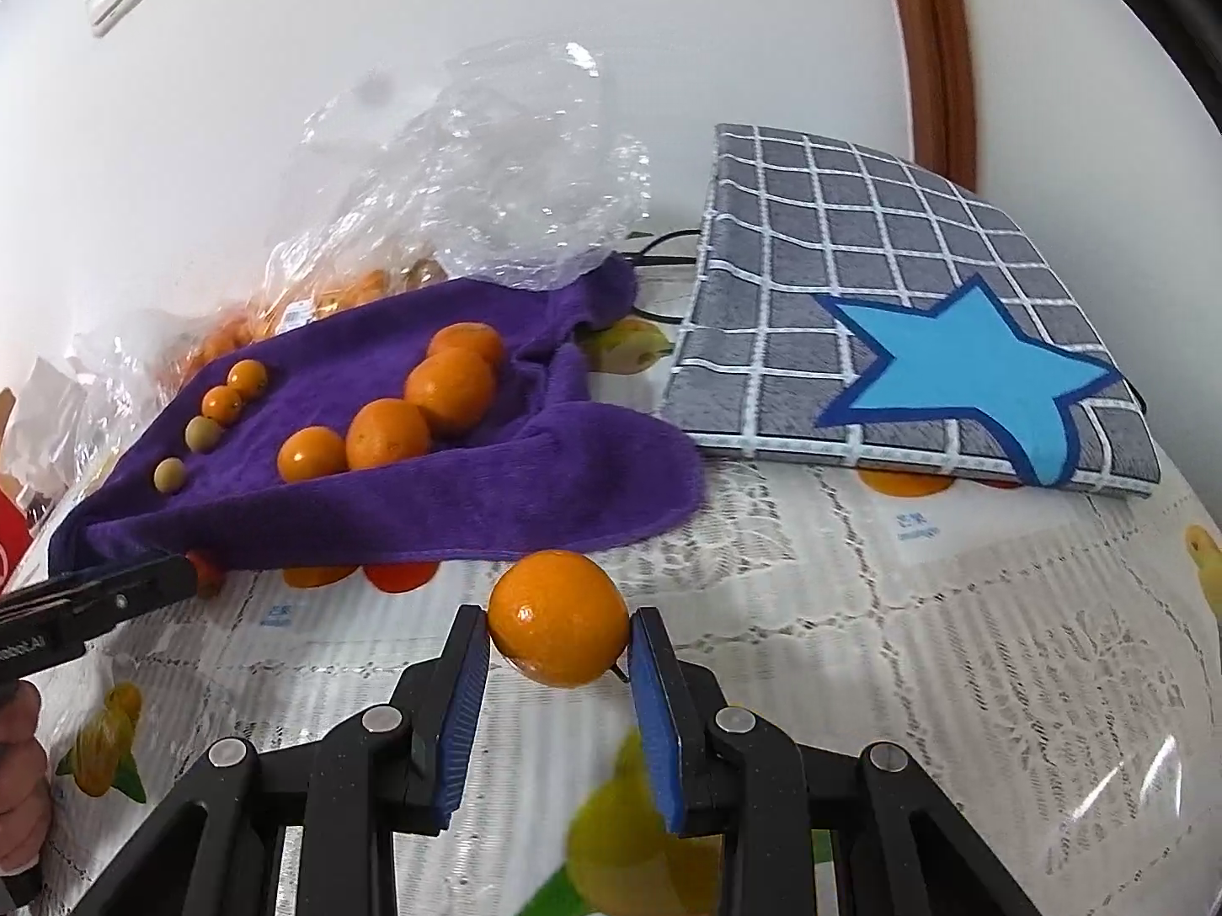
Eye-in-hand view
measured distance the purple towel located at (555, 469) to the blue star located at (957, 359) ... 7 inches
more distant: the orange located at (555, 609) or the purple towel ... the purple towel
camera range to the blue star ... 7 inches
